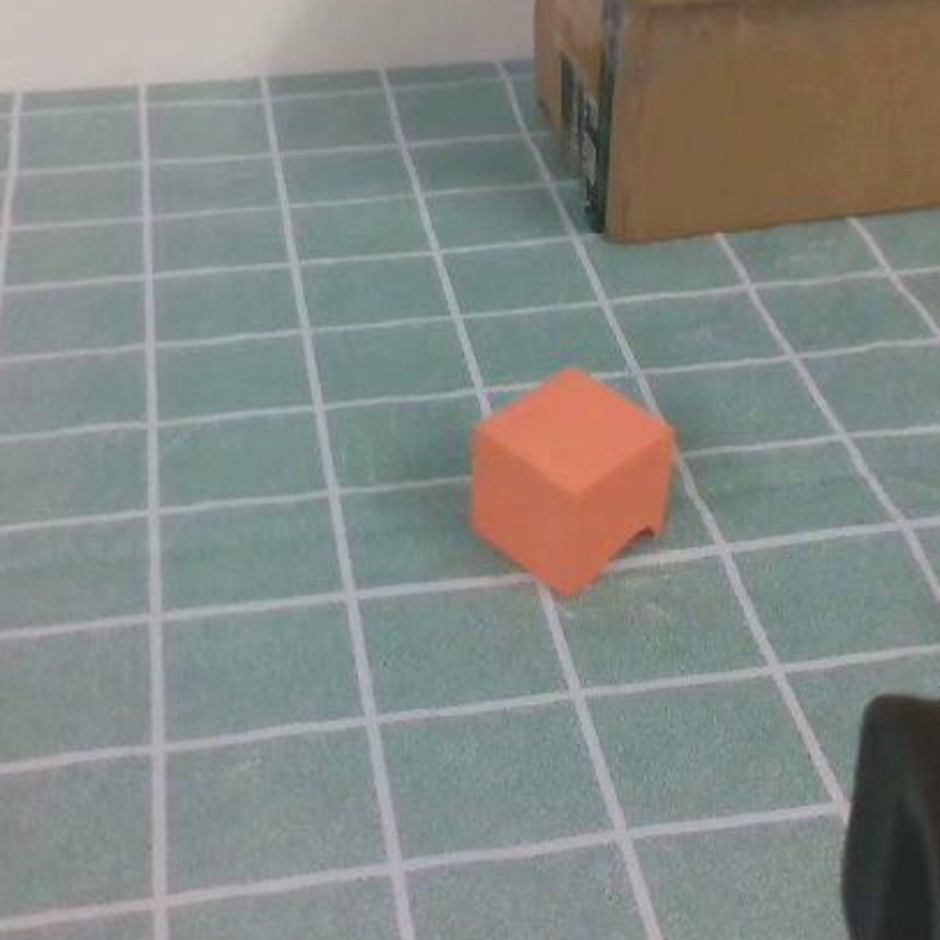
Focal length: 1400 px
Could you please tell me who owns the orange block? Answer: Sorry, the photo can't show that.
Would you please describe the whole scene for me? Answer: An orange block with a notch at its lower edge sits on a green surface marked with a grid of pale lines. Part of a cardboard box is visible at the top right, with a pale surface behind at the top left. A dark shape, likely part of the gripper, appears at the lower right edge.
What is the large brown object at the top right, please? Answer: A cardboard box.
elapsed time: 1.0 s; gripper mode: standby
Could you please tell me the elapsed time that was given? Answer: 1.0 s
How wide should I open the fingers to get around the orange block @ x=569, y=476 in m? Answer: 0.05 metres
